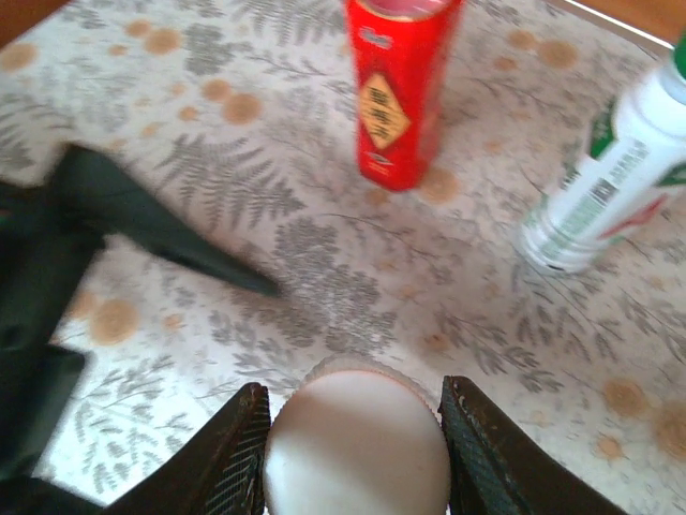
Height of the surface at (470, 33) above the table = 0.00 m
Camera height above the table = 0.33 m
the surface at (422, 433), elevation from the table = 0.24 m
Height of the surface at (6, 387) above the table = 0.18 m
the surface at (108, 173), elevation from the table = 0.22 m
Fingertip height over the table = 0.23 m
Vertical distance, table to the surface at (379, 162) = 0.04 m
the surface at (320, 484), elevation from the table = 0.24 m
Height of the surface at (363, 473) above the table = 0.24 m
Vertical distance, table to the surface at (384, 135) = 0.08 m
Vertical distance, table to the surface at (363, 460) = 0.24 m
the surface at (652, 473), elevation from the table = 0.00 m
